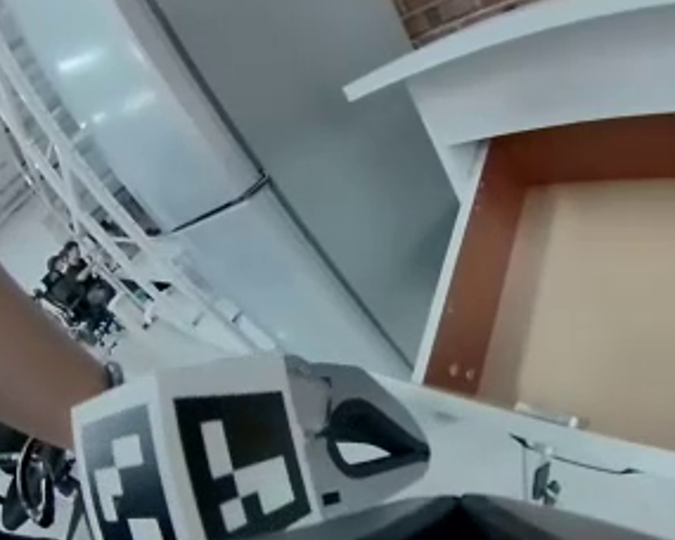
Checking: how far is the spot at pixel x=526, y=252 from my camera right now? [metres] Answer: 0.376 metres, roughly.
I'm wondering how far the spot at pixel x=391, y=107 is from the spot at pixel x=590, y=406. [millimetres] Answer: About 685 millimetres, straight-line.
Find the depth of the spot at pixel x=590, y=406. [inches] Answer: Roughly 10.2 inches from the viewpoint.
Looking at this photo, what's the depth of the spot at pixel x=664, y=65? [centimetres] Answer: Looks like 15.2 centimetres.
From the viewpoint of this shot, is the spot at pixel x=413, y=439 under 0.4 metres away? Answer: Yep
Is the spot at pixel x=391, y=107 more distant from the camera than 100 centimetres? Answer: Nope
